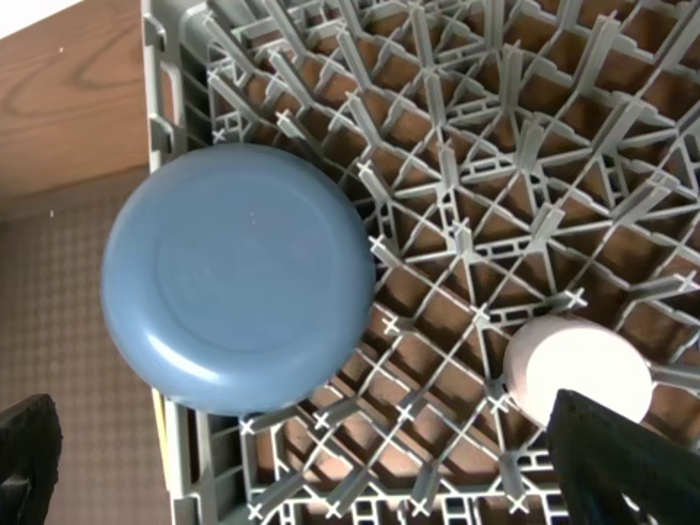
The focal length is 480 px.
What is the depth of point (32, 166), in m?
0.551
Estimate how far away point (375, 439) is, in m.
0.372
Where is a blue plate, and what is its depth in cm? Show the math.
Pixel: (239, 264)
Opposite edges: (102, 280), (374, 280)
Size in pixels = 374 - 102 = 272 px
True size ≈ 17.9 cm
Depth = focal length × true size / size in pixels = 480 × 17.9 / 272 = 31.6 cm
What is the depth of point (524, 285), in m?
0.343
